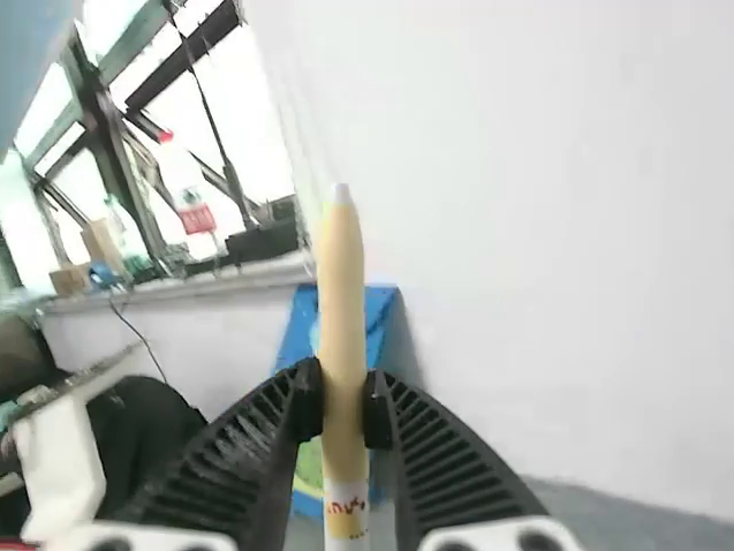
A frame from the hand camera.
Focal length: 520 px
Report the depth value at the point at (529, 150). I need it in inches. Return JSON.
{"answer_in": 17}
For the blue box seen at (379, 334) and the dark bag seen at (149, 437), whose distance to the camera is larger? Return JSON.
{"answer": "dark bag"}
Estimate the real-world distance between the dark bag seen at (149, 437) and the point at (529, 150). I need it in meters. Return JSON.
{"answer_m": 0.72}
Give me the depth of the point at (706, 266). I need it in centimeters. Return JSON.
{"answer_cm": 37}
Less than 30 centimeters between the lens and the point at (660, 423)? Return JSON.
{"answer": false}
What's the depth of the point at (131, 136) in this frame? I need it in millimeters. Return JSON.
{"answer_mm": 1382}
